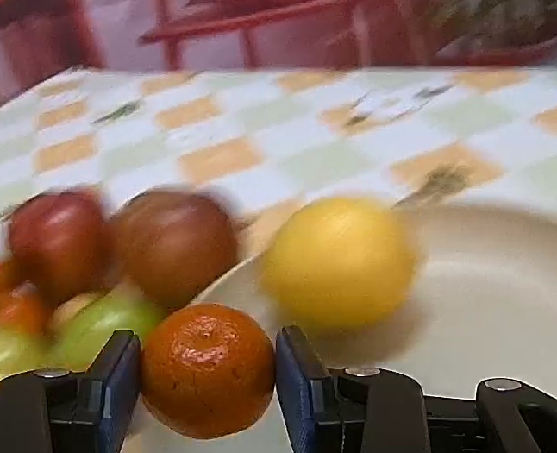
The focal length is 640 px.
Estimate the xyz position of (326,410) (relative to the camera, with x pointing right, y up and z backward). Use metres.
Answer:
(0.008, -0.031, -0.104)

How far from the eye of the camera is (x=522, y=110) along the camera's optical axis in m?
0.420

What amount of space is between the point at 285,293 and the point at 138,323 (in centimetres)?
6.1

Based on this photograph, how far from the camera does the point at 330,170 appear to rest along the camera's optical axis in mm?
408

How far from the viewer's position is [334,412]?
0.104 m

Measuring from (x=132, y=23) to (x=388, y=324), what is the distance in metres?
0.824

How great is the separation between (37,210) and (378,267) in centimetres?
17.8

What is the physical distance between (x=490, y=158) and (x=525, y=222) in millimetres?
113

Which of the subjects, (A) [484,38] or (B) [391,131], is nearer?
(B) [391,131]

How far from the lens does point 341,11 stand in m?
1.044

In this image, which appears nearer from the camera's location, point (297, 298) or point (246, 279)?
point (297, 298)

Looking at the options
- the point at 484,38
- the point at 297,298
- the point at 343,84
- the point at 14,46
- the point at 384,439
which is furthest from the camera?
the point at 484,38

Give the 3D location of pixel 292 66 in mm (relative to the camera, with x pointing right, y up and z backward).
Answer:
(26, 269, -1067)

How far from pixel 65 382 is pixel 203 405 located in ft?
0.130

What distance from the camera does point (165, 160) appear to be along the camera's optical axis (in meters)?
0.471

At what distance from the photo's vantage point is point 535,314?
24.8 cm

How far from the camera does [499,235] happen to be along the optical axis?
279 millimetres

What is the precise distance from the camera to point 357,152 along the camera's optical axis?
422 millimetres

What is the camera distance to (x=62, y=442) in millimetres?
95

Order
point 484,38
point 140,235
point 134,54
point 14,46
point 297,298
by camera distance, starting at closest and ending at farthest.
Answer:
point 297,298 < point 140,235 < point 14,46 < point 134,54 < point 484,38

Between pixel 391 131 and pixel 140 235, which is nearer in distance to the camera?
pixel 140 235

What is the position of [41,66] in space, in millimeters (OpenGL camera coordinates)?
(-370, 252, -940)

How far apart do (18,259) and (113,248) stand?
2.14 inches
